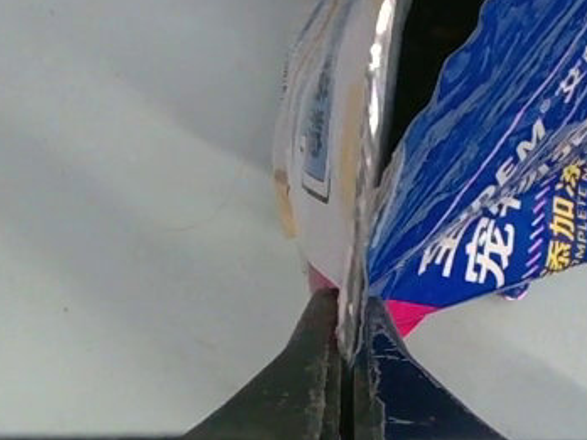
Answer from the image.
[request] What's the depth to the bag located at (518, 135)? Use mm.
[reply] About 146 millimeters
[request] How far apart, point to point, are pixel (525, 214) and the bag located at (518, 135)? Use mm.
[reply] About 72 millimeters
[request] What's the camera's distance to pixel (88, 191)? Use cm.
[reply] About 49.8 centimeters
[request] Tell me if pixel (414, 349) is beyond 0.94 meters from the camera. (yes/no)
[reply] No
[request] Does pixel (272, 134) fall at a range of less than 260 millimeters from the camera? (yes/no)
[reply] No
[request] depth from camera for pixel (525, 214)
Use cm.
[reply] About 21.3 centimeters
